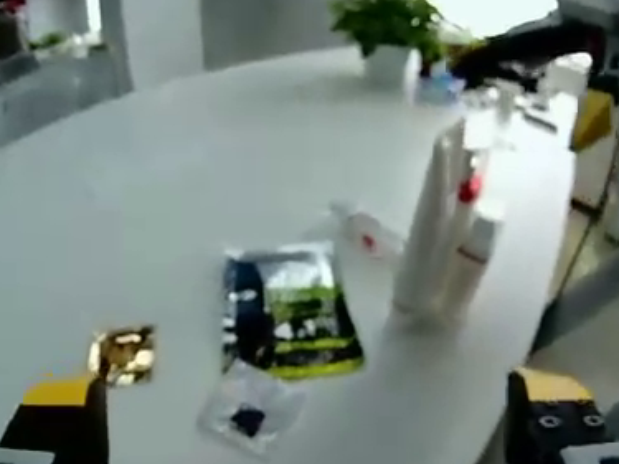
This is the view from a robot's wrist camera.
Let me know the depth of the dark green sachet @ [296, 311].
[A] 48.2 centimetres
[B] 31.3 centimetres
[B]
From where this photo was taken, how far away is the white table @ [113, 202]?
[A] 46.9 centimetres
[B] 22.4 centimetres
[A]
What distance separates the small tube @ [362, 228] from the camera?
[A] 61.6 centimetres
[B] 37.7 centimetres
[B]
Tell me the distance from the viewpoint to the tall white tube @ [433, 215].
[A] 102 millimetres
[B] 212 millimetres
[B]
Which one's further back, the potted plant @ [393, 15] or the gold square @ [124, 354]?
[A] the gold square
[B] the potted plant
[B]
